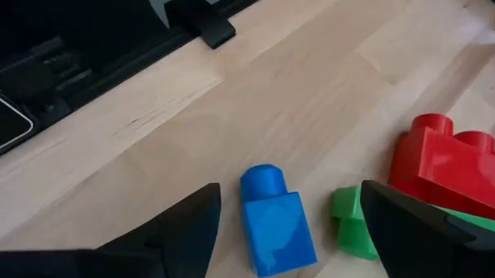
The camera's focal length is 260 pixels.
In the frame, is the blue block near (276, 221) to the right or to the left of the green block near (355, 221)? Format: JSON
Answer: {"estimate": "left"}
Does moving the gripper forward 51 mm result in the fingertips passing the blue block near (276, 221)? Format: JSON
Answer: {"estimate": true}
